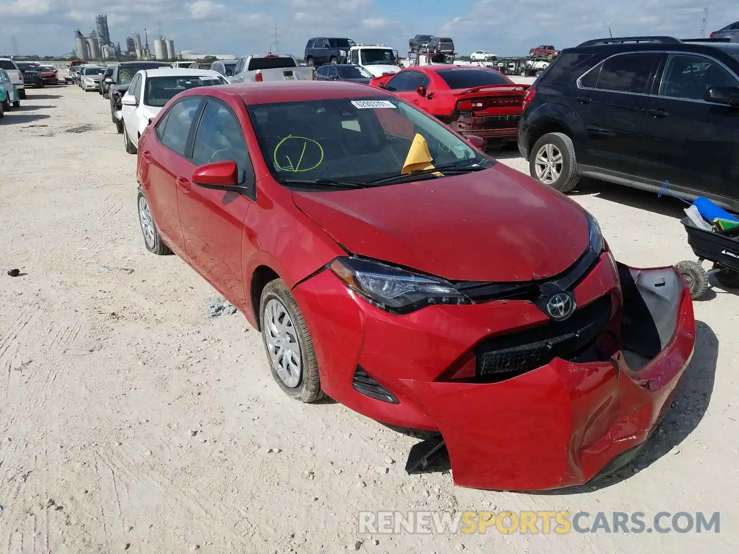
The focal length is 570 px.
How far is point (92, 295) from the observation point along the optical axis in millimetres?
4848

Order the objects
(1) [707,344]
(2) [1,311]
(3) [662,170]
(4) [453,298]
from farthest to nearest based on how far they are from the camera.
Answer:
(3) [662,170] → (2) [1,311] → (1) [707,344] → (4) [453,298]

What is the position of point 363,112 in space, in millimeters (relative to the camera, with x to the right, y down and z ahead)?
(-43, -1127, 3914)

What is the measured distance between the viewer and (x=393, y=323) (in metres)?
2.44

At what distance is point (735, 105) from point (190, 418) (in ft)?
18.2

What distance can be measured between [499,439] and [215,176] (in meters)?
2.13

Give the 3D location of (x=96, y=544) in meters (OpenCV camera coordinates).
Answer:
(-1.15, 1.13, 2.42)

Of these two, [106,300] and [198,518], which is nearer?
[198,518]

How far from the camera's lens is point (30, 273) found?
5.35 meters

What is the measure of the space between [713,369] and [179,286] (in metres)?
4.04

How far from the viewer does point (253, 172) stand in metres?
3.33

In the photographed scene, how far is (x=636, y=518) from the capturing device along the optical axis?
2.46 metres

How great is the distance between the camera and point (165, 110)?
5.01 m

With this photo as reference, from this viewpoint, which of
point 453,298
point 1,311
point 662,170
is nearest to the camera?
point 453,298

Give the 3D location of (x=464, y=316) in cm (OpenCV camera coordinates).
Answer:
(40, 16, 239)

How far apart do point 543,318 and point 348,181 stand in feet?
4.67

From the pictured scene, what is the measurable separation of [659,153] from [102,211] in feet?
22.0

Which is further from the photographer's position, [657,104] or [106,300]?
[657,104]

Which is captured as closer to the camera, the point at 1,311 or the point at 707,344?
the point at 707,344

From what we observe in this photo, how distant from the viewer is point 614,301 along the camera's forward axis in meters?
2.88

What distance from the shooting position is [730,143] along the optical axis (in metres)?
5.50

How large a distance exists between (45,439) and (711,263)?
16.9 feet

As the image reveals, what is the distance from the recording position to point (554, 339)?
253 centimetres
